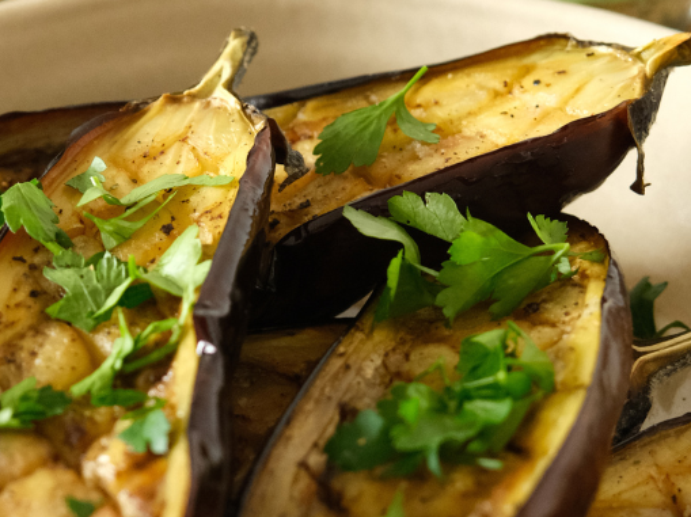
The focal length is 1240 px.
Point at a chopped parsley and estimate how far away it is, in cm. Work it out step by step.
Position in the image: (466, 262)
Edge pixels: (346, 216), (602, 259)
Span in pixels = √((602 − 346)² + (259 − 216)²) = 260 px
True span ≈ 5.7 cm
Distance = focal length × true span / span in pixels = 1240 × 5.7 / 260 = 27.2 cm
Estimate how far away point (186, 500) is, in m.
0.226
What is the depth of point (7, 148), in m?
0.343
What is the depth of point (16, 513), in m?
0.235
